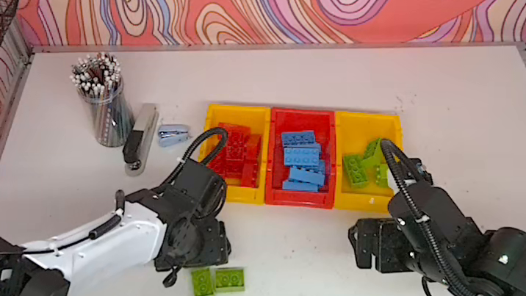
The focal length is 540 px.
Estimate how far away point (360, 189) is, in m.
0.995
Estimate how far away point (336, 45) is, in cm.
128.3
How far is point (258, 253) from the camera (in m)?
0.925
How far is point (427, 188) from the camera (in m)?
0.610
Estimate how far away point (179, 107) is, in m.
1.130
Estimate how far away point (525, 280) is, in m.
0.529
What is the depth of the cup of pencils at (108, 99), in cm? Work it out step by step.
Edge pixels: (89, 54), (126, 144)
Actual span ≈ 19.1 cm
Span in pixels = √((126 - 89)² + (144 - 54)²) = 97 px
Distance = focal length · actual span / span in pixels = 540 · 19.1 / 97 = 106.3 cm
